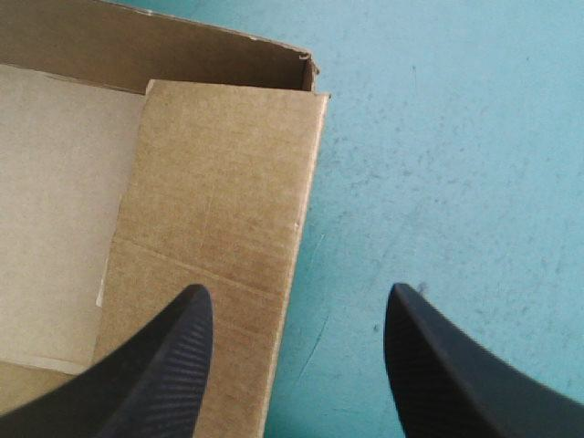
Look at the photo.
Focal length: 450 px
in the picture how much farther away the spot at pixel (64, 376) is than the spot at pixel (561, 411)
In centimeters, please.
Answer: about 20.7 cm
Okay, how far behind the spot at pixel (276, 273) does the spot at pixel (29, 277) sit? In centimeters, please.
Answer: about 10.9 cm
